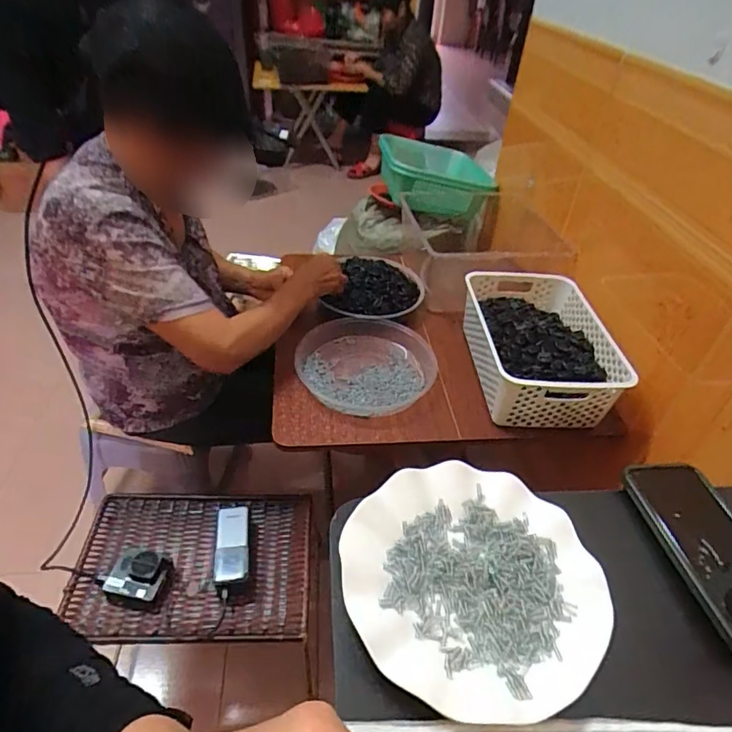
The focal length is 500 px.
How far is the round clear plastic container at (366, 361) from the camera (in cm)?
85.0
